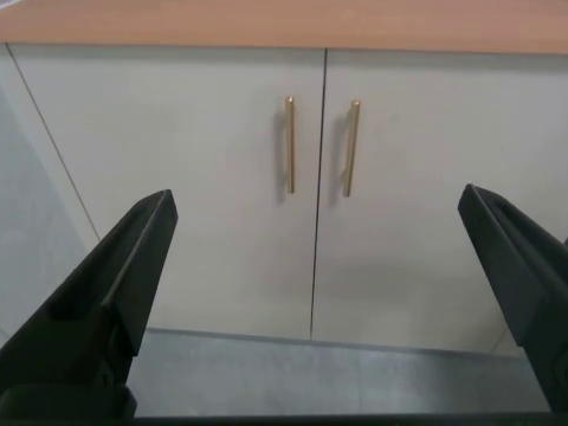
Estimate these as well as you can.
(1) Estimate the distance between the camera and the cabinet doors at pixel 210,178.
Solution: 22.3 inches
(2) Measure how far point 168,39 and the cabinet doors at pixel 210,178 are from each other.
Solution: 7.8 inches
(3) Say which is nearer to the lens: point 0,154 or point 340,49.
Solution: point 340,49
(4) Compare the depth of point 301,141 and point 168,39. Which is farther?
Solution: point 301,141
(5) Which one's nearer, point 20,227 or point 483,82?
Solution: point 483,82
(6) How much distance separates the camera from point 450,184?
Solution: 20.8 inches
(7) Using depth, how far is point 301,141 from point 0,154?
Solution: 16.1 inches
